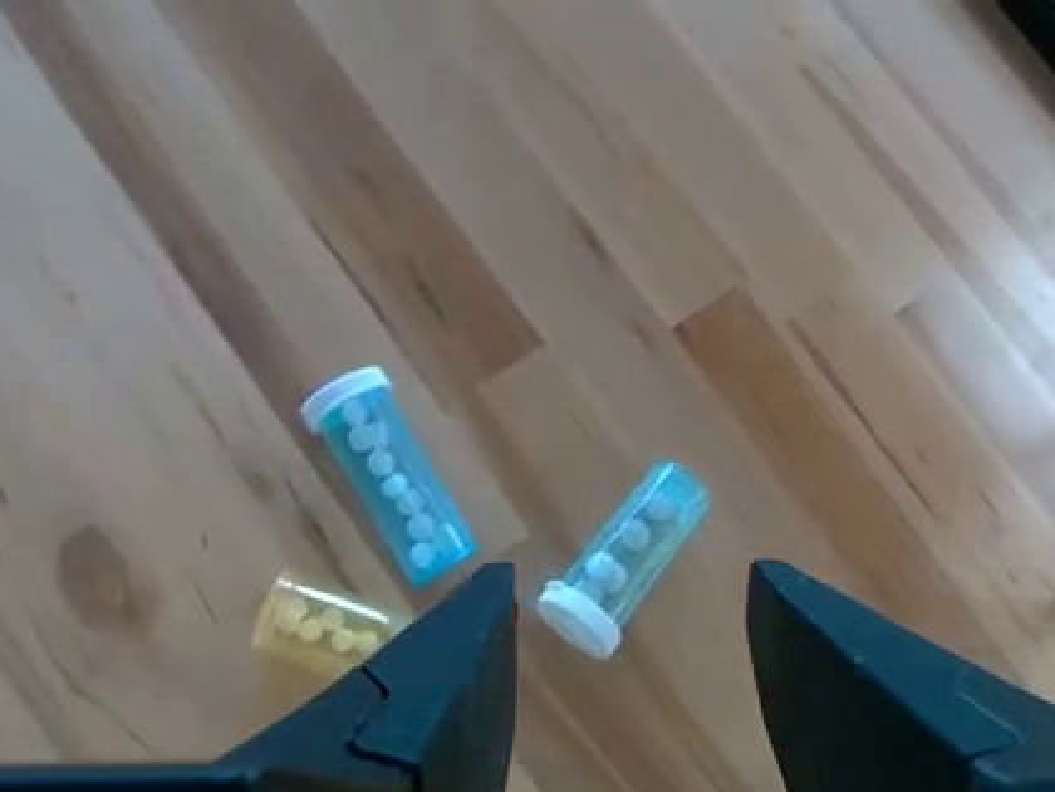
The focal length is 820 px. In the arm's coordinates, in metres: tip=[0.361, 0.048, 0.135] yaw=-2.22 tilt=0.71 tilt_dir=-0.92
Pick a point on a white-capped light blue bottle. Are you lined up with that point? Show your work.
White-capped light blue bottle: at (347, 413)
Spot straight below the gripper: (495, 664)
Gap right in the image ≈ -0.049 m
Gap up in the image ≈ 0.070 m
Image right, in the arm's axes = (cos(yaw), sin(yaw)) = (cos(-2.22), sin(-2.22)) = (-0.605, -0.797)
Image up, in the arm's axes = (-sin(yaw), cos(yaw)) = (0.797, -0.605)
Move = gap right · image right + gap up · image up = -0.049 · (-0.605, -0.797) + 0.070 · (0.797, -0.605) = (0.085, -0.003) m
Target = tip + move = (0.361, 0.048) + (0.085, -0.003) = (0.446, 0.045) m
Distance to move = √(0.085² + (-0.003)²) = 0.085 m
Lined up (within 0.02 m)? 0.085 ≥ 0.02, so no
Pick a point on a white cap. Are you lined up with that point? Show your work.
White cap: at (566, 607)
Spot straight below the gripper: (495, 664)
Gap right in the image ≈ 0.018 m
Gap up in the image ≈ 0.015 m
Image right, in the arm's axes = (cos(yaw), sin(yaw)) = (cos(-2.22), sin(-2.22)) = (-0.605, -0.797)
Image up, in the arm's axes = (-sin(yaw), cos(yaw)) = (0.797, -0.605)
Move = gap right · image right + gap up · image up = 0.018 · (-0.605, -0.797) + 0.015 · (0.797, -0.605) = (0.001, -0.023) m
Target = tip + move = (0.361, 0.048) + (0.001, -0.023) = (0.362, 0.025) m
Distance to move = √(0.001² + (-0.023)²) = 0.023 m
Lined up (within 0.02 m)? 0.023 ≥ 0.02, so no
